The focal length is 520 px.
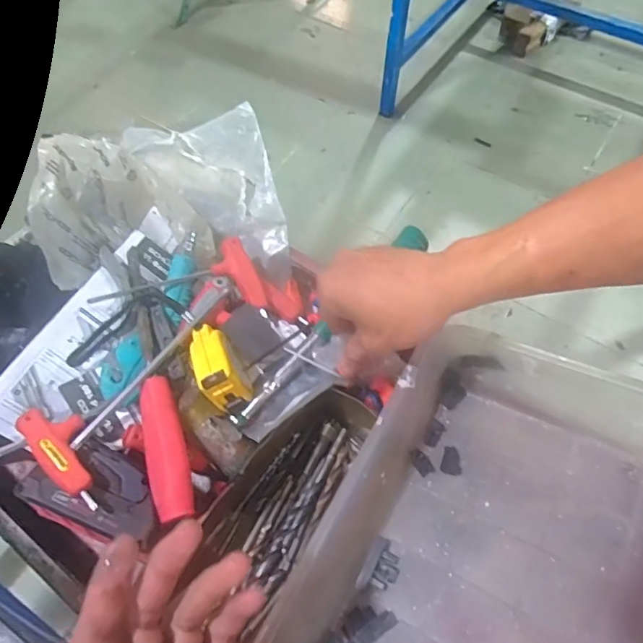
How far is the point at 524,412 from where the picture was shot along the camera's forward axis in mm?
448

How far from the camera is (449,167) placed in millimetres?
1593

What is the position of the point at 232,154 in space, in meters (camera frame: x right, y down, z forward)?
(-0.090, -0.169, 0.523)

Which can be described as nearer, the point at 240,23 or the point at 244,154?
the point at 244,154

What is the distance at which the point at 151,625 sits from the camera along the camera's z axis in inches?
9.95

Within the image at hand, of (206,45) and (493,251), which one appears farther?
(206,45)

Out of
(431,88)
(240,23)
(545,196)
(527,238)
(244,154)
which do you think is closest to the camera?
(527,238)

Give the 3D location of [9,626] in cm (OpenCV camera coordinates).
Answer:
(-17.0, 16.6, 28.1)

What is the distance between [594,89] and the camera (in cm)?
178.4

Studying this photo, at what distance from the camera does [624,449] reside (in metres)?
0.410

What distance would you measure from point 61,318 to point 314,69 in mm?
1710

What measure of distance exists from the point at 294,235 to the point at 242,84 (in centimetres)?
67.0

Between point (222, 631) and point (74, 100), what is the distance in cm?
198.2

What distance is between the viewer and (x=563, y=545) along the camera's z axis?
15.41 inches

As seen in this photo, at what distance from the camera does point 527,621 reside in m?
0.371

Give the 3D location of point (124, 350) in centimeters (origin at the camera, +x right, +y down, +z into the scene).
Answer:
(-16.9, 2.5, 44.4)

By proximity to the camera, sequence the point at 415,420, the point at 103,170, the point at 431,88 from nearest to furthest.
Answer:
the point at 415,420 → the point at 103,170 → the point at 431,88

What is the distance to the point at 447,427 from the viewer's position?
1.518 ft

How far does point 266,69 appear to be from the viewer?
1947mm

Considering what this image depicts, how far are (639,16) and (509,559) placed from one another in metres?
2.691

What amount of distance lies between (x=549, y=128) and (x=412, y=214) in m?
0.595

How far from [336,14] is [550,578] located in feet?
7.264

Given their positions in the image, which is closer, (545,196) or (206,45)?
(545,196)
